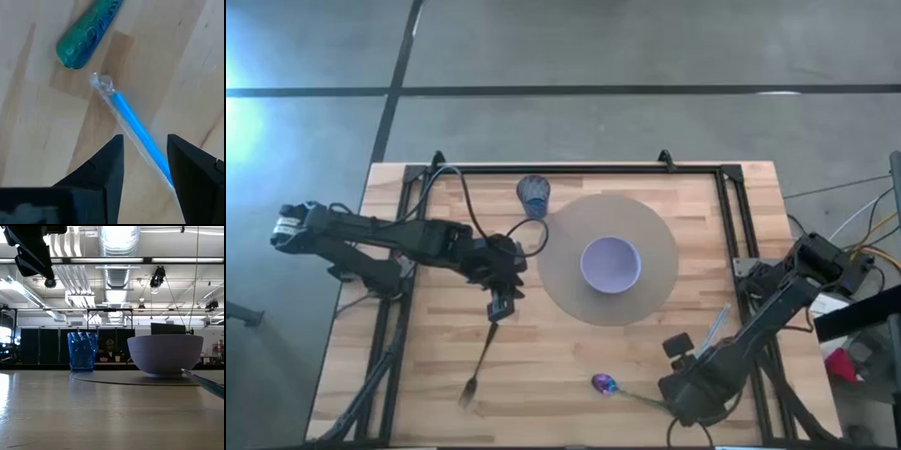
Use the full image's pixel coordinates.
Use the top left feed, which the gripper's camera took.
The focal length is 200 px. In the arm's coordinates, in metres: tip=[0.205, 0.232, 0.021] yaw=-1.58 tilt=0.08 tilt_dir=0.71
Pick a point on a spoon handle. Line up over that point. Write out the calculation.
Spoon handle: pixel (89, 33)
Spot straight below the gripper: (149, 124)
Offset right in the picture ~ -0.037 m
Offset up in the picture ~ 0.058 m
Picture right, in the arm's axes = (cos(yaw), sin(yaw)) = (cos(-1.58), sin(-1.58)) = (-0.009, -1.000)
Picture up, in the arm's axes = (-sin(yaw), cos(yaw)) = (1.000, -0.009)
Move = offset right * picture right + offset up * picture up = -0.037 * (-0.009, -1.000) + 0.058 * (1.000, -0.009) = (0.058, 0.036) m
Goal = tip + move = (0.205, 0.232) + (0.058, 0.036) = (0.263, 0.268) m
Length of the move = sqrt(0.058**2 + 0.036**2) = 0.068 m
Lined up already (within 0.02 m)? 0.068 >= 0.02, so no
